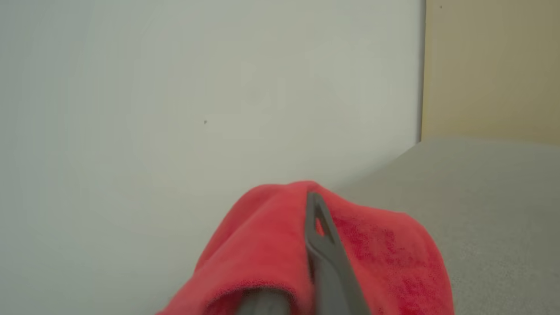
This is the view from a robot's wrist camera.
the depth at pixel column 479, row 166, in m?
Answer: It's about 0.55 metres away.
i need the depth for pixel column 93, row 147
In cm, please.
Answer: Estimated at 41 centimetres.
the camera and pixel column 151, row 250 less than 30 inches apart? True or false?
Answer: true
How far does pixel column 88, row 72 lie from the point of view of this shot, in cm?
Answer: Roughly 39 centimetres.
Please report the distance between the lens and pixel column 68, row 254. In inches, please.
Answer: 17 inches from the camera.
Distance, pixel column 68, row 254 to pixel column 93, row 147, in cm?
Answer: The distance is about 16 centimetres.
